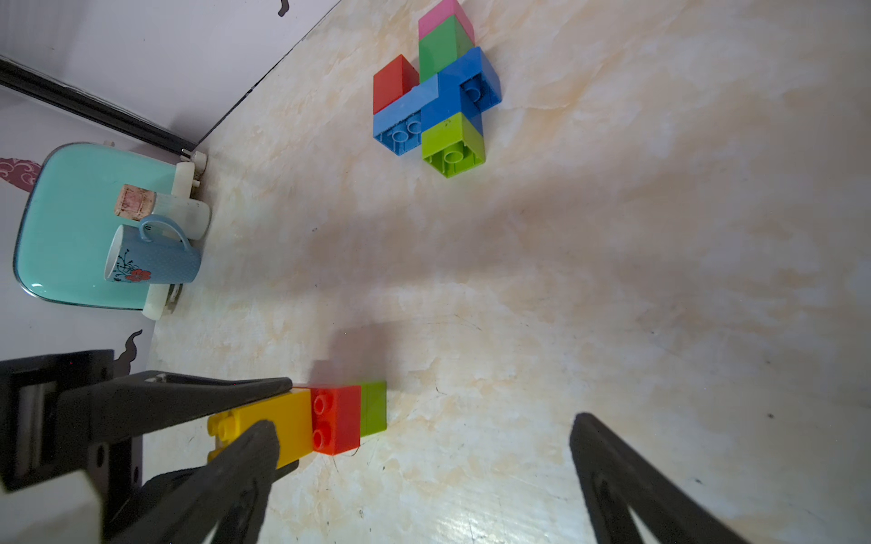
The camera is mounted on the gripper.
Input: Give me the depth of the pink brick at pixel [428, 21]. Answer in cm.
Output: 22.9 cm
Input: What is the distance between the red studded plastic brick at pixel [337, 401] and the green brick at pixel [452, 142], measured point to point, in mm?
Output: 160 mm
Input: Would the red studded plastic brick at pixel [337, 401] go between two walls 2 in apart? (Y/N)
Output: Y
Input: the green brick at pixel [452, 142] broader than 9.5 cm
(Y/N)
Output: N
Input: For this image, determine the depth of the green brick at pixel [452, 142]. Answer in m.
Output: 0.191 m
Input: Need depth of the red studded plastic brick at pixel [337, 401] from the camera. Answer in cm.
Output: 17.5 cm
